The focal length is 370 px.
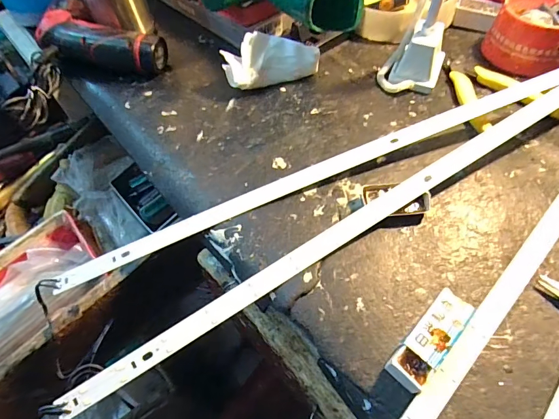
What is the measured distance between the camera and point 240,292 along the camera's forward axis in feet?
0.841

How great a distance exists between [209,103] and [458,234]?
0.855 ft

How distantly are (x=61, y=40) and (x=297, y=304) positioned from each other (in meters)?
0.365

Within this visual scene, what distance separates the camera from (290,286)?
0.838 feet

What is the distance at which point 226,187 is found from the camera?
31.3 cm

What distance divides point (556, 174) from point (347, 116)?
176 millimetres

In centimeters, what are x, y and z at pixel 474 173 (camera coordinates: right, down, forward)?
(15.9, -2.9, 30.3)

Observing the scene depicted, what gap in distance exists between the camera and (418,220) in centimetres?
27.9

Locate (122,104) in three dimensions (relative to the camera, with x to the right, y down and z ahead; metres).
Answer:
(-0.166, -0.111, 0.391)

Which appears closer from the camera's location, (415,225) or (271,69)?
(415,225)

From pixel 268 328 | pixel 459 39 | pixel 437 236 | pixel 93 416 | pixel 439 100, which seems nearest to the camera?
pixel 437 236

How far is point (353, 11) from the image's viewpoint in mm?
334

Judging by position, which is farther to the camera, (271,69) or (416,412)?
(271,69)

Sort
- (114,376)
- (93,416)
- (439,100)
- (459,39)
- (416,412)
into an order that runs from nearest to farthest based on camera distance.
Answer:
(416,412), (114,376), (439,100), (459,39), (93,416)

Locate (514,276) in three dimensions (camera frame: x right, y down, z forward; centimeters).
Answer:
(15.2, 4.3, 24.0)

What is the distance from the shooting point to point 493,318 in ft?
0.753

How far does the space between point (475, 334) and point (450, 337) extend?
0.084 ft

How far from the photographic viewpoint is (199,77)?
0.410 meters

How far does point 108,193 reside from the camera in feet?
1.420

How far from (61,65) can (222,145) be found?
219mm

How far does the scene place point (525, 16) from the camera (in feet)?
1.176

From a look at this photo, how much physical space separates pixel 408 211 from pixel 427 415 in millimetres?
135

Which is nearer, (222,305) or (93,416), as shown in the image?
(222,305)
